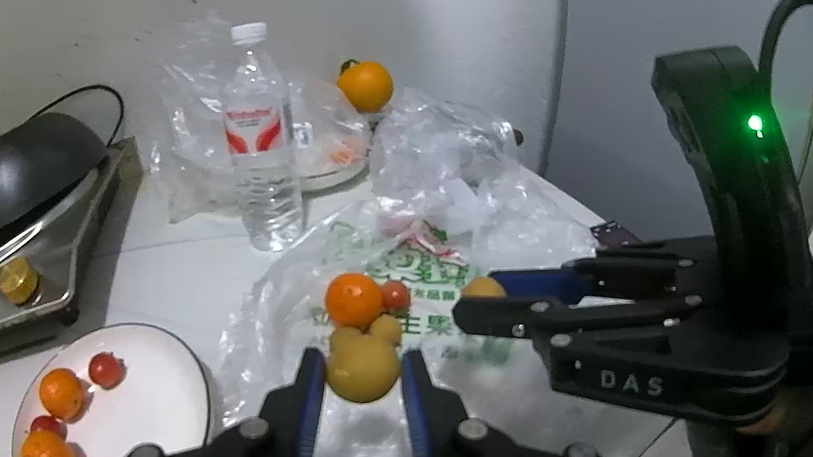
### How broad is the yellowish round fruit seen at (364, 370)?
1.0 in

